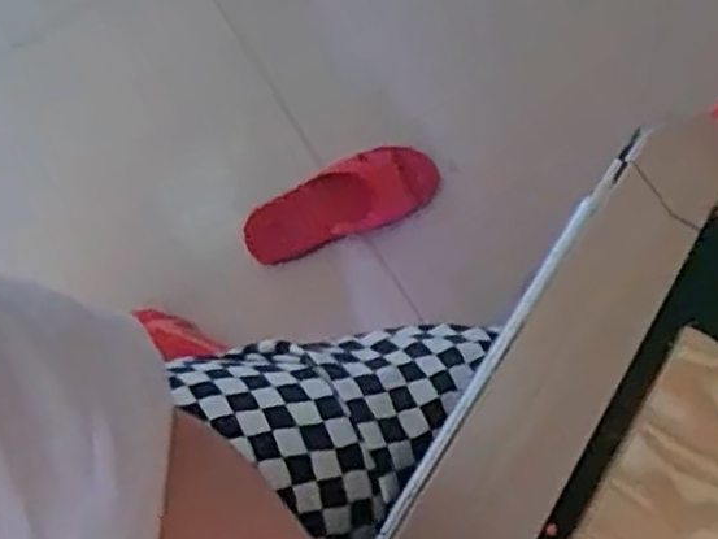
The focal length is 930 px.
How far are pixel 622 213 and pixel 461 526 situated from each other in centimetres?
16.4

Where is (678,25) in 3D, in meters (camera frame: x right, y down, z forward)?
(0.453, -0.345, 1.252)

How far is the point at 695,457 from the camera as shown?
0.414 m

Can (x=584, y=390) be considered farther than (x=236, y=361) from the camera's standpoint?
No

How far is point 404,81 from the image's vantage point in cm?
116.6

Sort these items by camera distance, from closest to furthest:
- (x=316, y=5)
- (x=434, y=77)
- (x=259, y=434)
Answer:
(x=259, y=434)
(x=316, y=5)
(x=434, y=77)

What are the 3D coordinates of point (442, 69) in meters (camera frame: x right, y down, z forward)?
(0.106, -0.255, 1.158)

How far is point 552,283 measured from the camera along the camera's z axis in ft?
1.447

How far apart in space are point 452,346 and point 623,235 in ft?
0.770

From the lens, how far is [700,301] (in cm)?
42.9

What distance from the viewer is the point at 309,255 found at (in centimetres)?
128.1

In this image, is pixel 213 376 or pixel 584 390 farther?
pixel 213 376

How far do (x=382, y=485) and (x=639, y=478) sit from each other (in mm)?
209

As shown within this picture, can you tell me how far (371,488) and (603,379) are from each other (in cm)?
20.8

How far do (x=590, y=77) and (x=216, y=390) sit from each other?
0.884m

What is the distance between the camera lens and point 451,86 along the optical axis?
1.189 metres

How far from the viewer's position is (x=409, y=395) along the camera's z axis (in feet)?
2.014

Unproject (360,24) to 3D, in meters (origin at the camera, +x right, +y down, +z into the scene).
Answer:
(0.002, -0.284, 1.053)

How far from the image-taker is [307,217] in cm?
126.5

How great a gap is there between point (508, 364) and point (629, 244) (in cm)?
8.1

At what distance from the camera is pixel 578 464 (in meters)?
0.425

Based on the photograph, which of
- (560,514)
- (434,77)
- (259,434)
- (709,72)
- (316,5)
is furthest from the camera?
(709,72)

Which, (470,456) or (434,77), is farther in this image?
(434,77)
